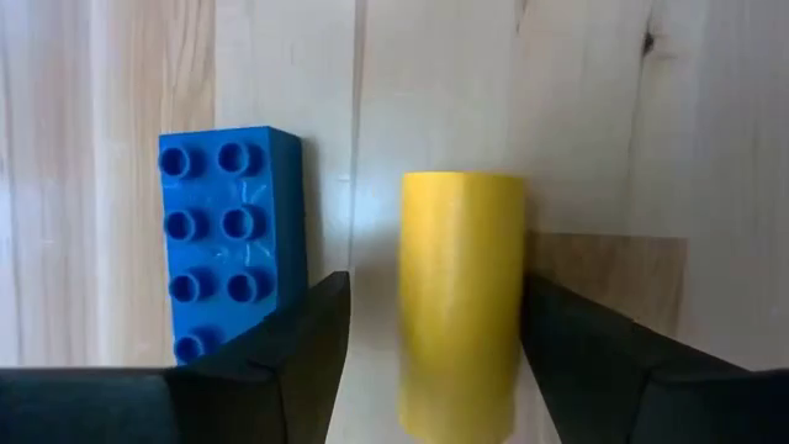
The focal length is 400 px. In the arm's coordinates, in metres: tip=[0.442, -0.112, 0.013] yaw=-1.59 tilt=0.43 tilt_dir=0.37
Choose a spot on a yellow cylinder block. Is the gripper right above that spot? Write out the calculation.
Yellow cylinder block: at (462, 296)
Where the gripper would land: (434, 295)
Error right in the picture: about 0.008 m
Error up in the picture: about 0.002 m
Picture right, in the arm's axes = (cos(yaw), sin(yaw)) = (cos(-1.59), sin(-1.59)) = (-0.019, -1.000)
Picture up, in the arm's axes = (-sin(yaw), cos(yaw)) = (1.000, -0.019)
Move = error right * picture right + error up * picture up = 0.008 * (-0.019, -1.000) + 0.002 * (1.000, -0.019) = (0.002, -0.008) m
Goal = tip + move = (0.442, -0.112) + (0.002, -0.008) = (0.444, -0.120) m
Distance to move = sqrt(0.002^2 + (-0.008)^2) = 0.008 m
Lined up (within 0.02 m)? 0.008 < 0.02, so yes
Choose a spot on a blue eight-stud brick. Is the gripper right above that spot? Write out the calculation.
Blue eight-stud brick: at (228, 241)
Where the gripper would land: (434, 295)
Error right in the picture: about -0.049 m
Error up in the picture: about 0.015 m
Picture right, in the arm's axes = (cos(yaw), sin(yaw)) = (cos(-1.59), sin(-1.59)) = (-0.019, -1.000)
Picture up, in the arm's axes = (-sin(yaw), cos(yaw)) = (1.000, -0.019)
Move = error right * picture right + error up * picture up = -0.049 * (-0.019, -1.000) + 0.015 * (1.000, -0.019) = (0.016, 0.049) m
Goal = tip + move = (0.442, -0.112) + (0.016, 0.049) = (0.458, -0.063) m
Distance to move = sqrt(0.016^2 + 0.049^2) = 0.052 m
Lined up (within 0.02 m)? 0.052 >= 0.02, so no
